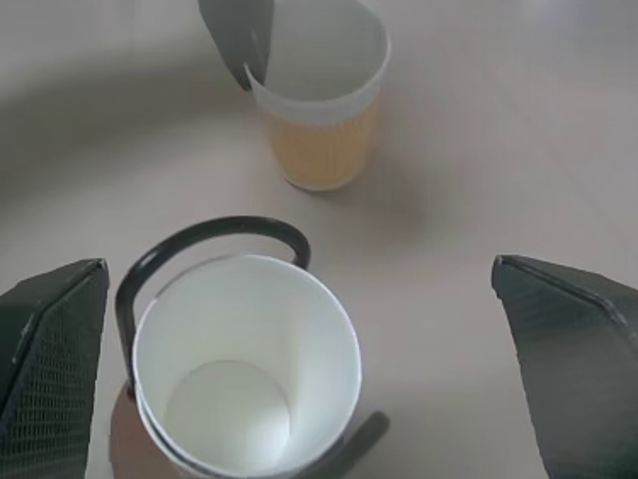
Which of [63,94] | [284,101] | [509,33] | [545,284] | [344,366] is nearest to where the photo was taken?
[545,284]

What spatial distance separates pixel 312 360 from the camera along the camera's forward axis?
0.878ft

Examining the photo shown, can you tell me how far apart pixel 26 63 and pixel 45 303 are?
0.360m

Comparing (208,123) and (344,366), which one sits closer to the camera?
(344,366)

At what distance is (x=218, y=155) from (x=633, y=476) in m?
0.322

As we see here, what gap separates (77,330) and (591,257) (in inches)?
13.75

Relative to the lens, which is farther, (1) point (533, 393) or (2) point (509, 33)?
(2) point (509, 33)

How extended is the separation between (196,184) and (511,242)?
175mm

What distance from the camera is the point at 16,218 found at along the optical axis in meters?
0.337

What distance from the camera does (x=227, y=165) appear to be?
1.225ft

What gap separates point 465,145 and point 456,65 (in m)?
0.064

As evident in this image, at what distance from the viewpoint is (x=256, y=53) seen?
0.298 meters

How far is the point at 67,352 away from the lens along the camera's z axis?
8.1cm

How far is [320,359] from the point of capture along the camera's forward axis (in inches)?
10.24

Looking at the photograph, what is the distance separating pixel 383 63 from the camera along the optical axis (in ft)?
1.001

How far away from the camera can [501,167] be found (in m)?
0.405

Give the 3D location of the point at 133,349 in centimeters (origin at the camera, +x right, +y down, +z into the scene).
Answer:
(-6.0, 3.6, 21.6)

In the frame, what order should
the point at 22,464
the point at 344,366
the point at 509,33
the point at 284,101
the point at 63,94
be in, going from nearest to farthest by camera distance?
the point at 22,464 < the point at 344,366 < the point at 284,101 < the point at 63,94 < the point at 509,33

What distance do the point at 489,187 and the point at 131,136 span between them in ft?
0.675

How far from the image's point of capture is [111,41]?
0.404 m

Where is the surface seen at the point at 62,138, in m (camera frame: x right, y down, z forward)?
(-0.145, -0.057, 0.364)

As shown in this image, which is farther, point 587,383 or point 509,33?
point 509,33

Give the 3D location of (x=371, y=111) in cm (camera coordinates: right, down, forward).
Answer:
(2.5, -6.2, 32.6)
